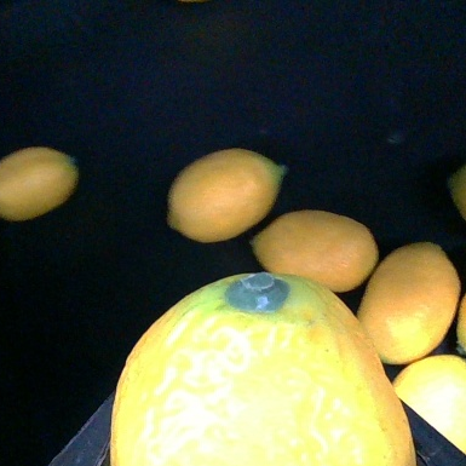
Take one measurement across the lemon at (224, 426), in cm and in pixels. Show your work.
Real size ≈ 4.6 cm
Edges: (111, 426), (408, 426)
Apparent size = 408 - 111 = 297 px
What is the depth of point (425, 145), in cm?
35.1
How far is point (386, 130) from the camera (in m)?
0.365
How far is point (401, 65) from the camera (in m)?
0.382
